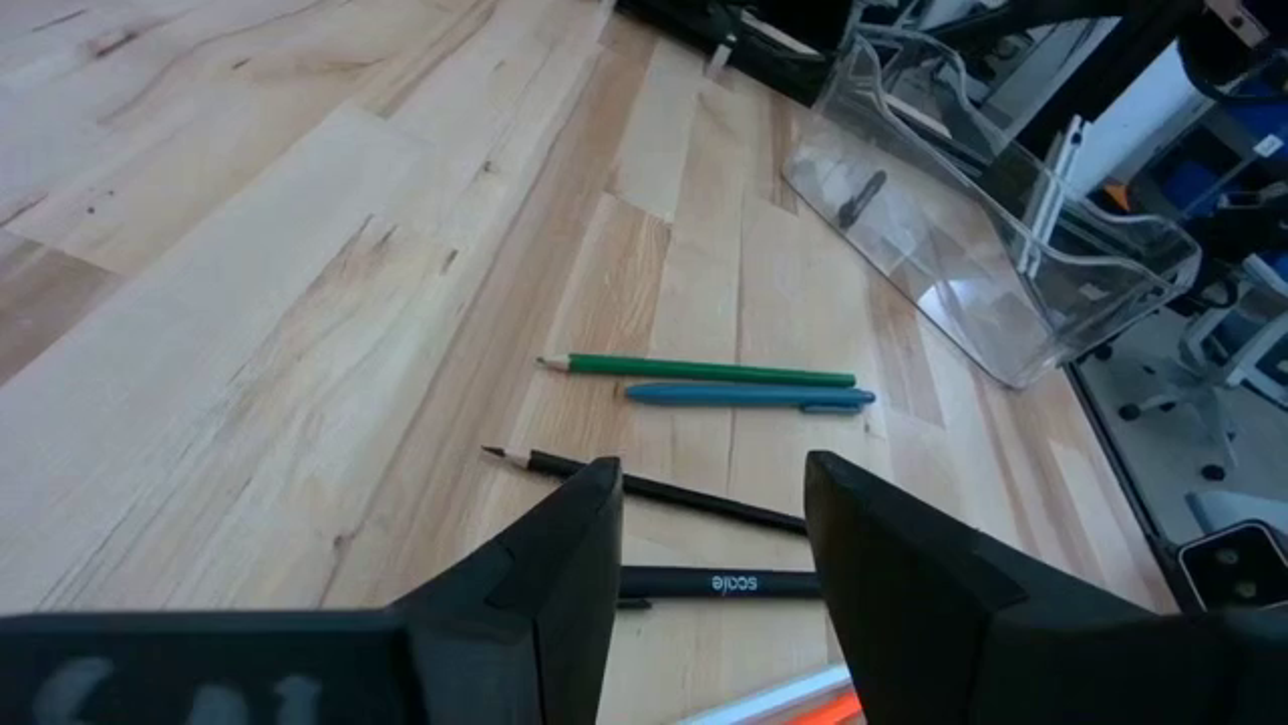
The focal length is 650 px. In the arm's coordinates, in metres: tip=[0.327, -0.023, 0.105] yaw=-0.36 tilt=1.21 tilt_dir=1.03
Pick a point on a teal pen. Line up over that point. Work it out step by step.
Teal pen: pixel (659, 393)
Spot straight below the gripper: (511, 708)
Error right in the image ≈ 0.040 m
Error up in the image ≈ 0.128 m
Image right, in the arm's axes = (cos(yaw), sin(yaw)) = (cos(-0.36), sin(-0.36)) = (0.936, -0.352)
Image up, in the arm's axes = (-sin(yaw), cos(yaw)) = (0.352, 0.936)
Move = error right · image right + error up · image up = 0.040 · (0.936, -0.352) + 0.128 · (0.352, 0.936) = (0.082, 0.106) m
Target = tip + move = (0.327, -0.023) + (0.082, 0.106) = (0.409, 0.083) m
Distance to move = √(0.082² + 0.106²) = 0.134 m
Lined up to begin with (within 0.02 m)? 0.134 ≥ 0.02, so no
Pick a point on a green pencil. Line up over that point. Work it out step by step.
Green pencil: pixel (578, 363)
Spot straight below the gripper: (511, 708)
Error right in the image ≈ 0.003 m
Error up in the image ≈ 0.131 m
Image right, in the arm's axes = (cos(yaw), sin(yaw)) = (cos(-0.36), sin(-0.36)) = (0.936, -0.352)
Image up, in the arm's axes = (-sin(yaw), cos(yaw)) = (0.352, 0.936)
Move = error right · image right + error up · image up = 0.003 · (0.936, -0.352) + 0.131 · (0.352, 0.936) = (0.049, 0.122) m
Target = tip + move = (0.327, -0.023) + (0.049, 0.122) = (0.376, 0.099) m
Distance to move = √(0.049² + 0.122²) = 0.131 m
Lined up to begin with (within 0.02 m)? 0.131 ≥ 0.02, so no
